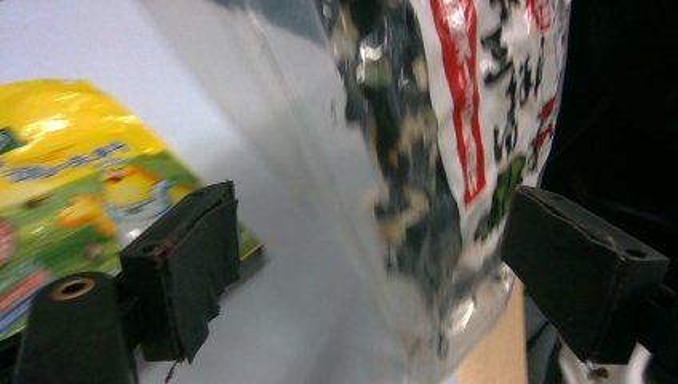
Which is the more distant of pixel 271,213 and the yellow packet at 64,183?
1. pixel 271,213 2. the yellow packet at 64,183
1
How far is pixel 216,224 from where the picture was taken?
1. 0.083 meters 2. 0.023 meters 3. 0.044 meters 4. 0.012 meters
1
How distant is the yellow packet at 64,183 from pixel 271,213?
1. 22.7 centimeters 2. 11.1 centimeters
2
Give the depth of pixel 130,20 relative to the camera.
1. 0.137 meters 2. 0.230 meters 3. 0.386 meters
3
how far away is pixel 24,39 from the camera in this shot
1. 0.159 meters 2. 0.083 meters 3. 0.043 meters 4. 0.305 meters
4
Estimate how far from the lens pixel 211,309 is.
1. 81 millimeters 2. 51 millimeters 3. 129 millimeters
1
